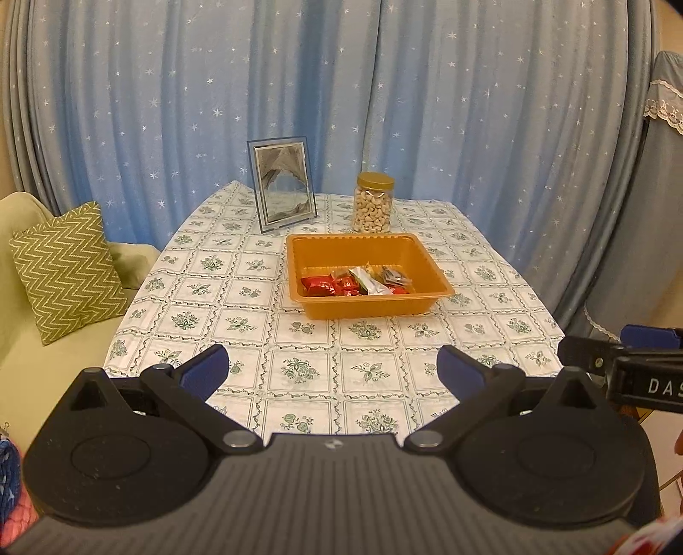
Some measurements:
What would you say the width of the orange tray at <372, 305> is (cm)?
Maybe 27.1 cm.

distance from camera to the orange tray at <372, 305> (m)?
About 0.504 m from the camera.

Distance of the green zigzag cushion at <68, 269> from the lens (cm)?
Looks like 76.1 cm.

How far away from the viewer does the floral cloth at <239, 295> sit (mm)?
Around 557 mm.

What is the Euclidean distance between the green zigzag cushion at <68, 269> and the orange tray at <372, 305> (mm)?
approx 944 mm

